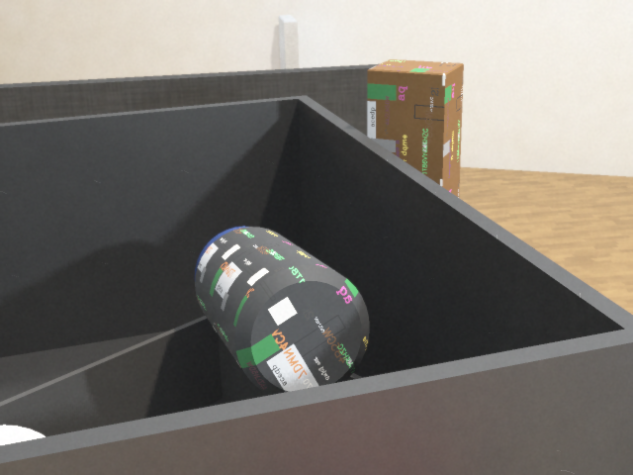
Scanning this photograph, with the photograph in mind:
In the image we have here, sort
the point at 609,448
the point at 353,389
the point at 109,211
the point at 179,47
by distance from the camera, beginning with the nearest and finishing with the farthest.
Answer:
the point at 353,389
the point at 609,448
the point at 109,211
the point at 179,47

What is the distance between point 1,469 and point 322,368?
0.194 meters

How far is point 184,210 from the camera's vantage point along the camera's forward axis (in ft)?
2.080

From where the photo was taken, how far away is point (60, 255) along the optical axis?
0.618 metres

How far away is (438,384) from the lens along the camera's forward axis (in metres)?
0.263

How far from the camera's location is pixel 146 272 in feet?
2.104

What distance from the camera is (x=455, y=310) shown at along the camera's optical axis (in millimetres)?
418

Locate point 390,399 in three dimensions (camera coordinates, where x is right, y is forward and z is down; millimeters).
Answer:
(22, 260, 48)

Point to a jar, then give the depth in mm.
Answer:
(281, 311), 394 mm

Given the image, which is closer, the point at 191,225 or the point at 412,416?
the point at 412,416

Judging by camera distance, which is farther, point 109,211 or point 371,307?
point 109,211

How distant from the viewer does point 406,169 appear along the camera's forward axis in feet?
1.518

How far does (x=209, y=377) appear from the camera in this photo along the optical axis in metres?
0.552

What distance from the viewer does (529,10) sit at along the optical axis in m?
3.367

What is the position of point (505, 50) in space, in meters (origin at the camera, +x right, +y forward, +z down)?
(0.742, 3.445, -0.730)

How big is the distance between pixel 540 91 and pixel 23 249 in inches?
122.39

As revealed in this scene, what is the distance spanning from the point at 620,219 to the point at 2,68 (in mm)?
2836

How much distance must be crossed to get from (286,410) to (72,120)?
1.290 feet
